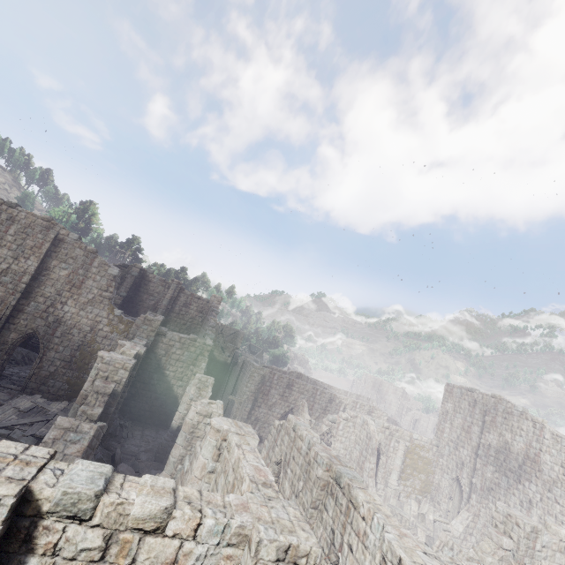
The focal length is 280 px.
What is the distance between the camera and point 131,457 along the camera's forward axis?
17.0 metres

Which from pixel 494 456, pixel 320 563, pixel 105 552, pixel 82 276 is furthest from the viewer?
pixel 494 456

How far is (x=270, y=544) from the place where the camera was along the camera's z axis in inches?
194

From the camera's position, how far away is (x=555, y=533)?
13.6 meters

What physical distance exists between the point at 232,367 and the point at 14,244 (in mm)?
24797

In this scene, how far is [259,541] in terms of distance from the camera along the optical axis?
16.0 ft

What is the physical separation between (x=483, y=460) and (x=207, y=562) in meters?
28.7

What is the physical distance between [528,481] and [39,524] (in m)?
30.0

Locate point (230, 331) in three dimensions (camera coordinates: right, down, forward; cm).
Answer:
(-854, 810, 4669)

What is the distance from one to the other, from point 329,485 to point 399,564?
4.26 metres

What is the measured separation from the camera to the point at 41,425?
14.2 meters

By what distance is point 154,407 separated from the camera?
22.6 meters

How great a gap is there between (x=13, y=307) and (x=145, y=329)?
8.66m

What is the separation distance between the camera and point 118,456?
15.2 m

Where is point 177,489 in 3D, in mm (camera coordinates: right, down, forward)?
(-1983, 3925, 5355)

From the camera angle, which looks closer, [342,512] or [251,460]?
[251,460]

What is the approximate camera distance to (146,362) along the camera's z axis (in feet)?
74.4

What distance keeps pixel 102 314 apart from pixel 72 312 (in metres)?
1.97

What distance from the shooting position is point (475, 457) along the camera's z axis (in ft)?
82.8

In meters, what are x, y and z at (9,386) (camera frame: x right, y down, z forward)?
(-19.18, 7.28, 19.83)

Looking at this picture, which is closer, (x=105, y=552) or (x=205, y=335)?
(x=105, y=552)

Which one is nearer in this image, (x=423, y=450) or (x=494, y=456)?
(x=494, y=456)

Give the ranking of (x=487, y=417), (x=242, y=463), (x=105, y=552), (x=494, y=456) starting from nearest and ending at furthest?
(x=105, y=552)
(x=242, y=463)
(x=494, y=456)
(x=487, y=417)
